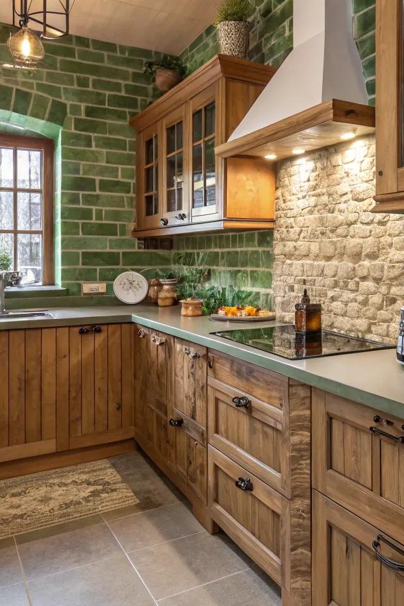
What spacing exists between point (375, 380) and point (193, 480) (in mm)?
1402

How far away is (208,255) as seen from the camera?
3.82 meters

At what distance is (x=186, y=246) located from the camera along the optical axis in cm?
420

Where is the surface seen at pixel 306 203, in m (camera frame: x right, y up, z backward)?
(0.56, 0.53, -2.65)

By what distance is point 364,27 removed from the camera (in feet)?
6.97

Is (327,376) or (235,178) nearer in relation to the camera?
(327,376)

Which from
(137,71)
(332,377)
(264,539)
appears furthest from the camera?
(137,71)

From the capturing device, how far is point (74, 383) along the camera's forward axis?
11.3 feet

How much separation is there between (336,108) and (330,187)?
61 centimetres

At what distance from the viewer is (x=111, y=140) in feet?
13.6

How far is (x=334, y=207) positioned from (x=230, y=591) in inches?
66.9

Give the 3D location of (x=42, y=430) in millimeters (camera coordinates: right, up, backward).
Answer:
(-978, -773, -3407)

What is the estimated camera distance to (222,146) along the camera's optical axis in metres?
2.64

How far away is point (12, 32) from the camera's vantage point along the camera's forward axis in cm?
372

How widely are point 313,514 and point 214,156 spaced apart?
1.99 metres

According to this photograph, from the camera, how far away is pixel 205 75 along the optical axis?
2.94 meters

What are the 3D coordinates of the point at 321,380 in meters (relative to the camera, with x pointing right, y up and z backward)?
(0.38, -0.24, -1.63)

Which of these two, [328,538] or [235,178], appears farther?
[235,178]

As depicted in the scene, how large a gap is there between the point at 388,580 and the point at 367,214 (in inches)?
54.7

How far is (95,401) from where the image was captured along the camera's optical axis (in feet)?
11.5

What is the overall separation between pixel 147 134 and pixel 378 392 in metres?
3.11

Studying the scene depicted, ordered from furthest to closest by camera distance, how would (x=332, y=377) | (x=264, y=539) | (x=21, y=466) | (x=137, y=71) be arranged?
(x=137, y=71) → (x=21, y=466) → (x=264, y=539) → (x=332, y=377)

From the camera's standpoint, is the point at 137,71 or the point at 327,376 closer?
the point at 327,376
